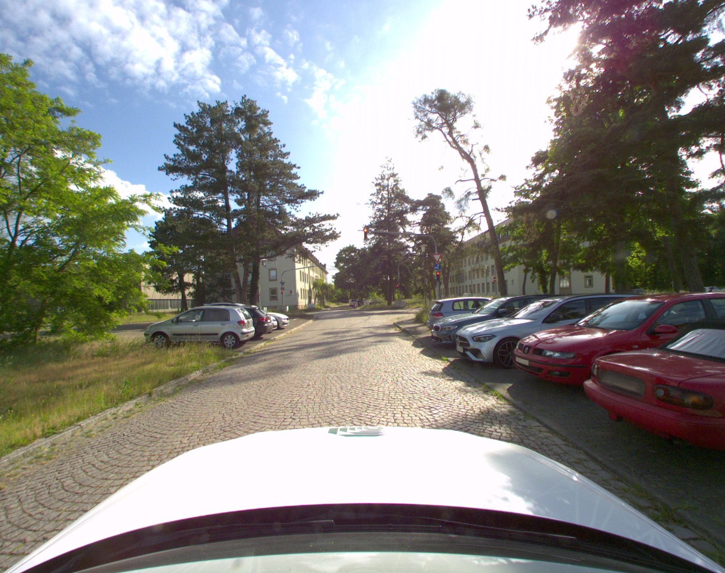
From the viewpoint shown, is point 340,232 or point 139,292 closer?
point 139,292

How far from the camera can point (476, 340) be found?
7.41 meters

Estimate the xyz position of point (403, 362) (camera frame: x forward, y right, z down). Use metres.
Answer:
(7.97, 0.94, 1.79)

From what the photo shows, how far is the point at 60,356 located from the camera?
9269 mm

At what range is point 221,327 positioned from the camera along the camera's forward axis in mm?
11712

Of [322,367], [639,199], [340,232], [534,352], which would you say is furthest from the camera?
[340,232]

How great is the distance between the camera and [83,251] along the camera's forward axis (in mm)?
10975

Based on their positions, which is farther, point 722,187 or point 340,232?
point 340,232

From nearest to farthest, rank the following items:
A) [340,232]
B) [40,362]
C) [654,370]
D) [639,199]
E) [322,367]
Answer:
[654,370]
[322,367]
[40,362]
[639,199]
[340,232]

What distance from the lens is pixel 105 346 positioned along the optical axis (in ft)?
33.7

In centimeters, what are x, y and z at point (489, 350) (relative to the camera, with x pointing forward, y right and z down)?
(723, 268, 136)

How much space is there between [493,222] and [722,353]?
1142 inches

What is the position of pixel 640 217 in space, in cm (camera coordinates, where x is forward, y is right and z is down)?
(1282, 1012, -246)

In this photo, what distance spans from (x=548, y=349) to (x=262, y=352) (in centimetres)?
801

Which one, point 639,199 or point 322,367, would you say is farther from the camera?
point 639,199

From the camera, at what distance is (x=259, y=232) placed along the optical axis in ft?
102

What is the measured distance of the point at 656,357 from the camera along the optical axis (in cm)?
345

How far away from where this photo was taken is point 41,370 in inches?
304

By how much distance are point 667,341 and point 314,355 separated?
7340 mm

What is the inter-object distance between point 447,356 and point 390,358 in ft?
4.92

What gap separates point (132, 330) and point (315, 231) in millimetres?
16521

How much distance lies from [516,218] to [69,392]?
14843 millimetres

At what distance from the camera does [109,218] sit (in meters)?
9.26
